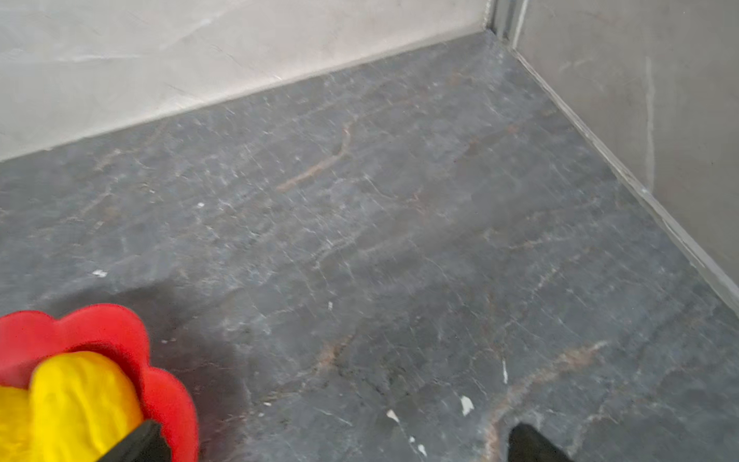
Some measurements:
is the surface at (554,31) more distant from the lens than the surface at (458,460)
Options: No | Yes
Yes

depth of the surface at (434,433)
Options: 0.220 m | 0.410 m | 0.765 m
0.220 m

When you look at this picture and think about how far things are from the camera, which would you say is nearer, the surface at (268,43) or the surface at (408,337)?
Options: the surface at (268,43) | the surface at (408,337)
the surface at (408,337)

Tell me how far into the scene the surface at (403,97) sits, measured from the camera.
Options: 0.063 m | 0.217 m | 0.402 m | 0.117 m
0.402 m

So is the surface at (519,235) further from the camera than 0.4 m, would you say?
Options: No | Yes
No

